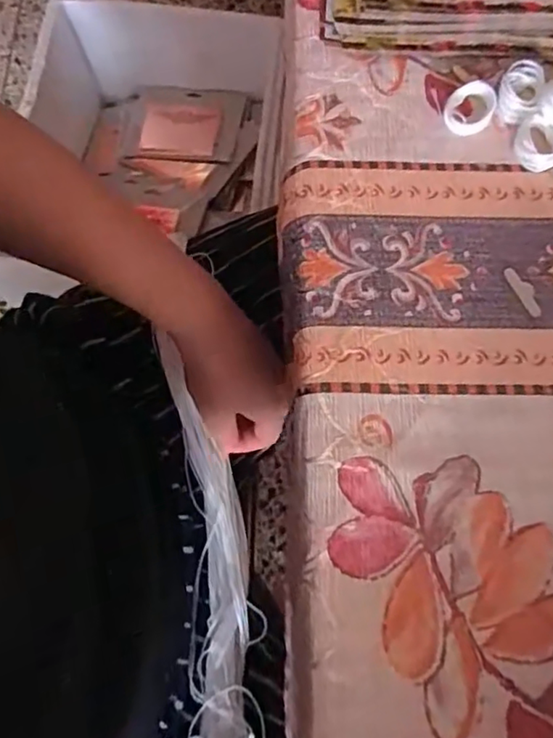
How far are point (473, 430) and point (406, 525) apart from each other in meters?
0.054

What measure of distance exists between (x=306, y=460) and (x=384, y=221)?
0.129 meters

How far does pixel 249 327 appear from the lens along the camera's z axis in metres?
0.404

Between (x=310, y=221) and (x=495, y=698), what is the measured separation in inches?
8.95

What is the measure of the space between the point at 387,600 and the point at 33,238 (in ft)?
0.895

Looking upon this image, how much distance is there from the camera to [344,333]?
0.943ft

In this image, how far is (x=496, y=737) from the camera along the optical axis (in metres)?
0.250

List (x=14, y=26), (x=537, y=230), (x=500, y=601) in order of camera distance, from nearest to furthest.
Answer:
(x=500, y=601) < (x=537, y=230) < (x=14, y=26)

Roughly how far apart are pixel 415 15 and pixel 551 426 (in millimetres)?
228

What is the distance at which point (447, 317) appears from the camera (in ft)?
0.945

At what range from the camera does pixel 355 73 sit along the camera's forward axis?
1.049 feet

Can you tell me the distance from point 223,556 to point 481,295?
0.896 ft

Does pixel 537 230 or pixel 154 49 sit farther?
pixel 154 49

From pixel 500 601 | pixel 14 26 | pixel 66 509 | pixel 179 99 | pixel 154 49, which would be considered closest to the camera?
pixel 500 601

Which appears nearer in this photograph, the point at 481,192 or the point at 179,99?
the point at 481,192

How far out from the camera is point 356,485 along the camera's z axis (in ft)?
0.892

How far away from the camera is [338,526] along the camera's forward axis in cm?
26.9

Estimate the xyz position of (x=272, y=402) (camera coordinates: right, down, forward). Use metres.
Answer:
(-0.001, 0.020, 0.403)

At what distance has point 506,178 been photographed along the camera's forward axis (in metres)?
0.303

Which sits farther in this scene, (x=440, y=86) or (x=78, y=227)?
(x=78, y=227)

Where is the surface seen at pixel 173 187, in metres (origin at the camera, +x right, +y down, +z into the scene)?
(-0.168, -0.303, 0.945)

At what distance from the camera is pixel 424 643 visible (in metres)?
0.258

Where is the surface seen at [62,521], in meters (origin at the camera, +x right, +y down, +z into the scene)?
(-0.138, 0.095, 0.412)
